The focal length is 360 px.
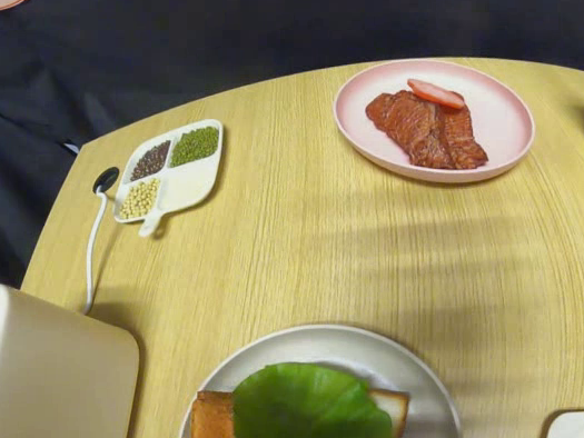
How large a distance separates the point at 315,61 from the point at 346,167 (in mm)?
333

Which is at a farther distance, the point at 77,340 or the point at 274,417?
the point at 77,340

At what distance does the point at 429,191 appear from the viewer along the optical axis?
32.8 centimetres

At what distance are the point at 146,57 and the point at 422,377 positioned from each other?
2.463ft

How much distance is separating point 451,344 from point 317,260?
14.0cm

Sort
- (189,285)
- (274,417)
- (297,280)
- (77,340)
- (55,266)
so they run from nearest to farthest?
(274,417), (77,340), (297,280), (189,285), (55,266)

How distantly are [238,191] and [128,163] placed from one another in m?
0.21

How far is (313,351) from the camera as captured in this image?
0.25m

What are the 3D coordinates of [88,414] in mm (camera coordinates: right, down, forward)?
(-164, 178, 222)

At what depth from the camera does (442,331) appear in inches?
9.70

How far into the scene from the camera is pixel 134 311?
0.35 meters

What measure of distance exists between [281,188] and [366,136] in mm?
114

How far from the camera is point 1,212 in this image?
28.89 inches

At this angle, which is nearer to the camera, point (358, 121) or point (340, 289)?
point (340, 289)

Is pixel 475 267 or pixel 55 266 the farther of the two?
pixel 55 266

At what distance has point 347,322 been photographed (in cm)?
27.5

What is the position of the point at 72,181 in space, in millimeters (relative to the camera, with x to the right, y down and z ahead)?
(-395, -101, 593)

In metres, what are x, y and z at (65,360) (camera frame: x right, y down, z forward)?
(-0.173, 0.119, 0.220)

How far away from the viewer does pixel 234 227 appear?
37.8 centimetres

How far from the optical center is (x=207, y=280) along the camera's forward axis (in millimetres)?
347

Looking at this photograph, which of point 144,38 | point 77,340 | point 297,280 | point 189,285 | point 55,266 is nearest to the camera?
point 77,340

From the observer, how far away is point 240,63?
62.6cm

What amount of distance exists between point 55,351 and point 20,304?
5.1 cm
